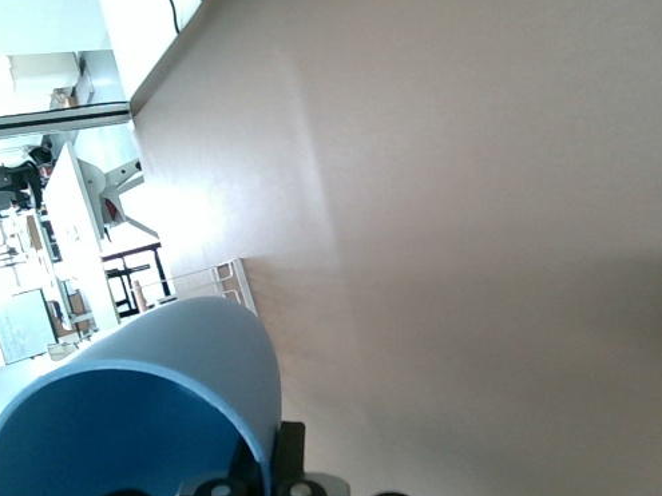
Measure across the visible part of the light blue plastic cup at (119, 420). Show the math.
Actual size ~ 7.6 cm
Endpoints: (1, 415), (277, 428)
Size in pixels = sqrt((277 - 1)**2 + (428 - 415)**2) = 276 px
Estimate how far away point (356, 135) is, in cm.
56.2
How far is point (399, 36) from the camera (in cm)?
47.3
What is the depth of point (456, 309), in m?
0.51
